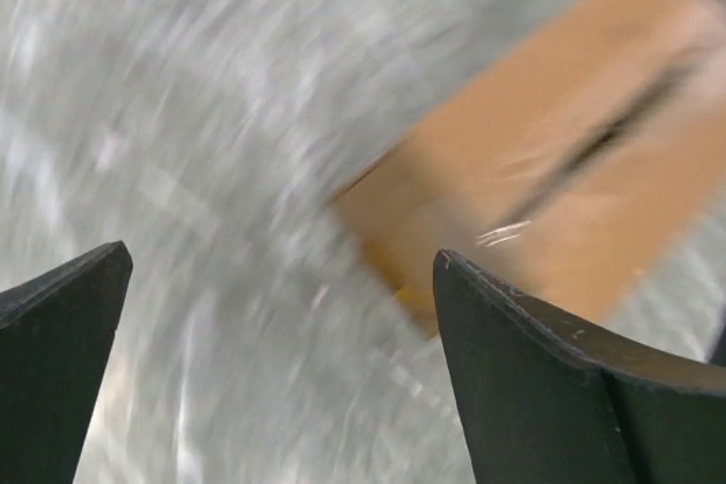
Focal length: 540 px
The cardboard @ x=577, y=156, left or right of the fingertips, and how much in m?
right by 0.13 m

The cardboard: how far in front of the fingers, along the direction the hand points in m?
around 0.08 m

